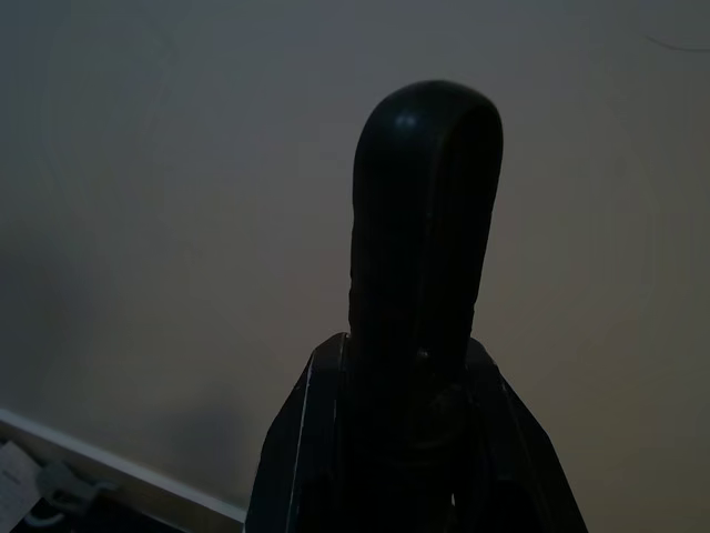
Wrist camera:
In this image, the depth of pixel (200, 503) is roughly 563 millimeters.
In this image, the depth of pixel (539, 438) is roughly 67 millimeters.
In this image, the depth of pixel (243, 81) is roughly 320 millimeters.
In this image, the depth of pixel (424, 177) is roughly 58 millimeters.
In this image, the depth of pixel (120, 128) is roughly 363 millimeters.
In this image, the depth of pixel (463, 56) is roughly 277 millimeters.
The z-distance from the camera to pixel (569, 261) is 314 millimeters.
